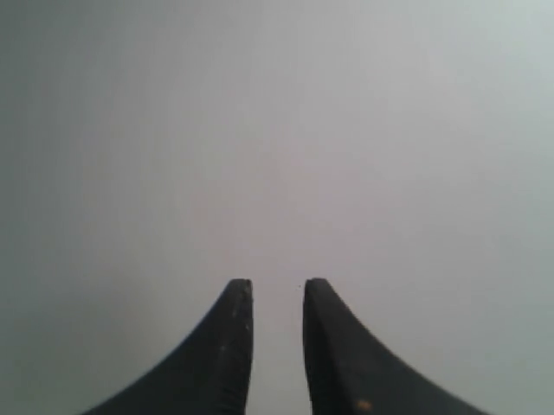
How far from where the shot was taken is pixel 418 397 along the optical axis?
6.5cm

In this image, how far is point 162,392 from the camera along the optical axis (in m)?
0.07

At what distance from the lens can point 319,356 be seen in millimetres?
91

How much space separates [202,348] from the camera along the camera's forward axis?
0.08 metres

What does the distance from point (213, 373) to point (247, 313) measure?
28mm

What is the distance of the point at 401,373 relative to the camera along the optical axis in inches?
2.87

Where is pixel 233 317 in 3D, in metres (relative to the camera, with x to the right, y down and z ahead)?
(-0.009, 0.027, 0.092)

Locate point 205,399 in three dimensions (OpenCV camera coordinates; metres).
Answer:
(-0.011, 0.031, 0.065)

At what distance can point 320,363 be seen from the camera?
89 millimetres

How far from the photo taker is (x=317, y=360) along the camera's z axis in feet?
0.30

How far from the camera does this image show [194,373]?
7.2 centimetres

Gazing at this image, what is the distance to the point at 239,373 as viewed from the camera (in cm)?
9.0

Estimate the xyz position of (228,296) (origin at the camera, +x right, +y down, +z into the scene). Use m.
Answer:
(-0.011, 0.025, 0.102)
